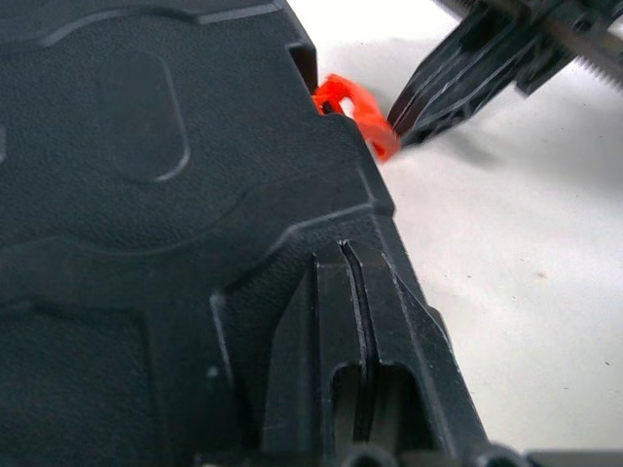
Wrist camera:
**Question:** Give the 3D distance separating the point at column 499, row 149 and the point at column 609, row 431. Measure in inches. Just the number.
**Answer:** 5.0

**Question:** Give me the depth of the point at column 259, row 203. Measure in inches. Just the number.
**Answer:** 4.2

**Question:** Please report the distance between the lens and the point at column 436, row 99. Measure in inches. Just the number.
**Answer:** 6.5

